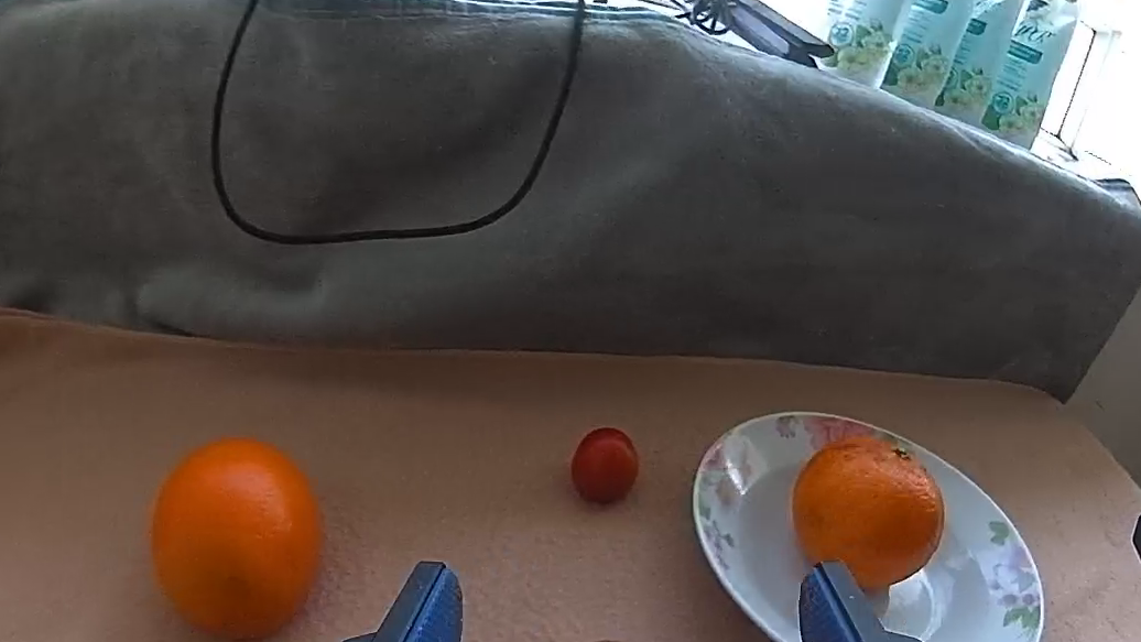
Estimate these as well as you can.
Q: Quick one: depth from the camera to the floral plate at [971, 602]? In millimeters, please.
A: I'd estimate 286 mm.
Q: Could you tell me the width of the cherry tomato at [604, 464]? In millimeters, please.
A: 30 mm, roughly.
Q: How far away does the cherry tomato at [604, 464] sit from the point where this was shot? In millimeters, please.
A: It's about 297 mm away.
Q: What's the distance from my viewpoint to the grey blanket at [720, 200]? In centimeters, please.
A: The grey blanket at [720, 200] sits about 32.4 cm away.
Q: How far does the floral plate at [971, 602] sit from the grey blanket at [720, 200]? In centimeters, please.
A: They're about 23.3 cm apart.
